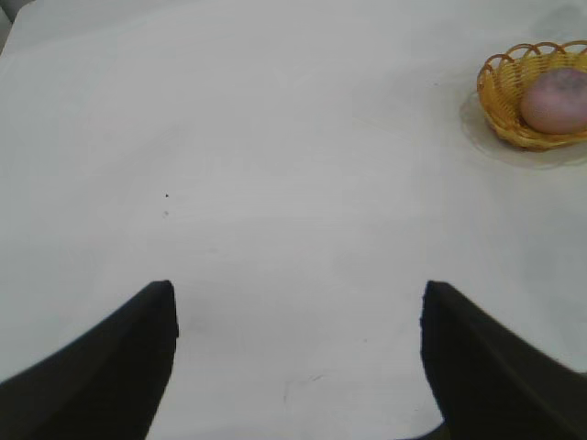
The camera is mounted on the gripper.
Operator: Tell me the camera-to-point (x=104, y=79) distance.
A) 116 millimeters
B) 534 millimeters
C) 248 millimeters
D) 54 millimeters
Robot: B)
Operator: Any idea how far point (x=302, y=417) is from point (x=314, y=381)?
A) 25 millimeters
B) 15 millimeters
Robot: A)
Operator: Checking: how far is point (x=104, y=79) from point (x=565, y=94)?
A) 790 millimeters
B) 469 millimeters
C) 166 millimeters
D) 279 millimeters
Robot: B)
